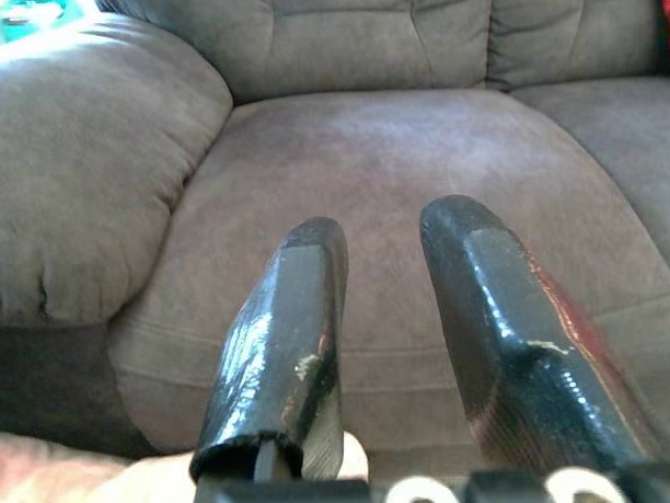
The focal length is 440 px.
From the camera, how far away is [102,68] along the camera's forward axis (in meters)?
0.473

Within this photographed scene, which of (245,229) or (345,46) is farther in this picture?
(345,46)

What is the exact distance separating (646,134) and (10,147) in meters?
0.660

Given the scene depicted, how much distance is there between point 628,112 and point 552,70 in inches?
7.81

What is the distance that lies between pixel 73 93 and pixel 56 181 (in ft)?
0.426

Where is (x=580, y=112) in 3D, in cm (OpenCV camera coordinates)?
(35.0, -19.8, 61.4)

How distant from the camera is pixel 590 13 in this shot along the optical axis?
714 millimetres

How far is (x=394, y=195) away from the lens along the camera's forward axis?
1.399 ft

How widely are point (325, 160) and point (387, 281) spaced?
0.564 feet

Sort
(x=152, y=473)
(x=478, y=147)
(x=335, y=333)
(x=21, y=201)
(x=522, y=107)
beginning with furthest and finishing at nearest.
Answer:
(x=522, y=107) → (x=478, y=147) → (x=152, y=473) → (x=21, y=201) → (x=335, y=333)

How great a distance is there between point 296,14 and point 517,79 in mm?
393

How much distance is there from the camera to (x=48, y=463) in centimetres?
40.3

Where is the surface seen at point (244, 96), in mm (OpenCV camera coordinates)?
(-150, -256, 723)

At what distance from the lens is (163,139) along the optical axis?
456mm

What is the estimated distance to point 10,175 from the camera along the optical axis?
0.303 meters

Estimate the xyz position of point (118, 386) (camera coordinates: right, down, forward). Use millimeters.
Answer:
(-185, 115, 377)

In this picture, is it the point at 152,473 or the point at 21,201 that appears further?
the point at 152,473

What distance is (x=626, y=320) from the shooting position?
37.9cm

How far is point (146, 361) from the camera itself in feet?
1.189

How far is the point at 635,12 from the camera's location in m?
0.708

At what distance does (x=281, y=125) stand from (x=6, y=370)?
39.8 centimetres

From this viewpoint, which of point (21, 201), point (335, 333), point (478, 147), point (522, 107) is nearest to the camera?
point (335, 333)

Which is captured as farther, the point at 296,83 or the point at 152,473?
the point at 296,83
